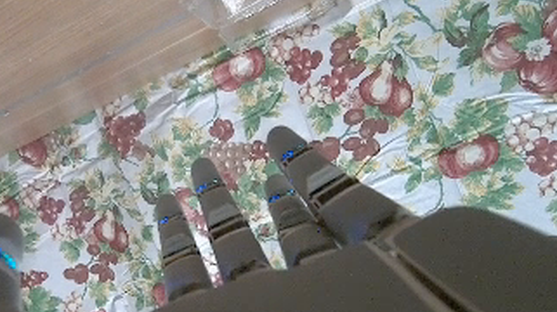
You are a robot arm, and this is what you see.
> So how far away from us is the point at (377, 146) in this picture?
Along the camera's viewing axis, the point at (377, 146) is 0.77 metres out.
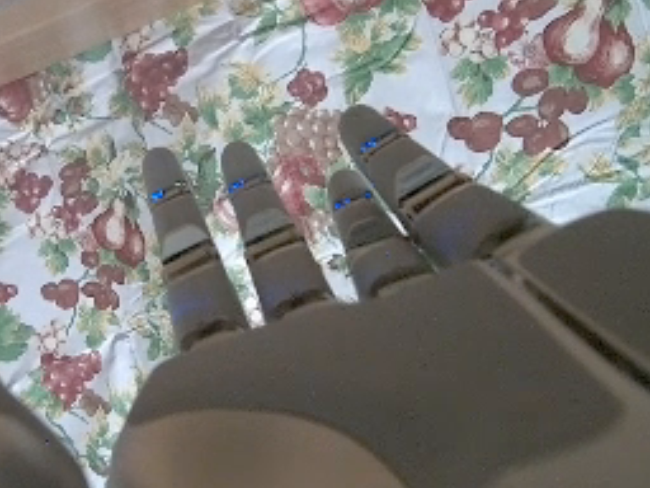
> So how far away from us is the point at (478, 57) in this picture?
Along the camera's viewing axis, the point at (478, 57) is 0.68 metres out.
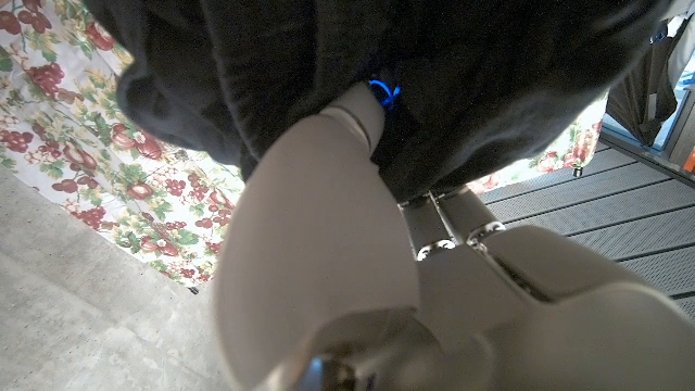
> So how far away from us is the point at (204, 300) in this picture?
Along the camera's viewing axis, the point at (204, 300) is 1.19 metres out.
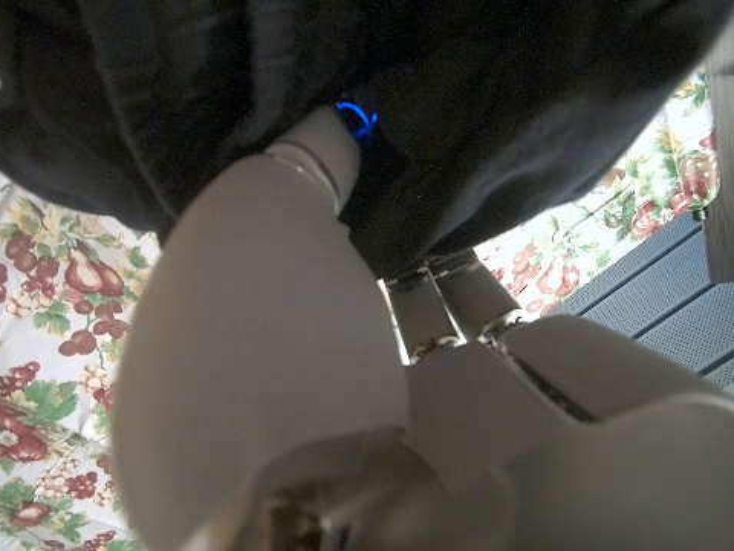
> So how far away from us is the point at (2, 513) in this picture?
Along the camera's viewing axis, the point at (2, 513) is 0.55 metres out.
